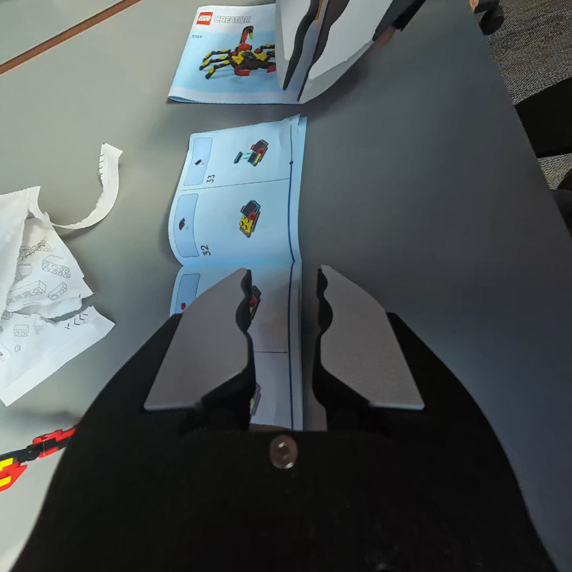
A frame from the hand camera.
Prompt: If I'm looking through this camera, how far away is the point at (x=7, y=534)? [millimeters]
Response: The point at (x=7, y=534) is at a depth of 204 millimeters.

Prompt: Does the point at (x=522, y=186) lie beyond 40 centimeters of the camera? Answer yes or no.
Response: no

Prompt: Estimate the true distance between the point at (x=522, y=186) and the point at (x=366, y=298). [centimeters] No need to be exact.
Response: The distance separating the point at (x=522, y=186) and the point at (x=366, y=298) is roughly 15 centimeters.

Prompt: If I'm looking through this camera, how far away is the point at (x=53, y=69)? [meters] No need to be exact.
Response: The point at (x=53, y=69) lies at roughly 0.29 meters from the camera.

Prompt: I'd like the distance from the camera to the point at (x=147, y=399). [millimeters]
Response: The z-distance from the camera to the point at (x=147, y=399) is 62 millimeters.

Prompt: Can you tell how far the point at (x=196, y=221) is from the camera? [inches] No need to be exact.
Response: In camera coordinates, the point at (x=196, y=221) has a depth of 7 inches.

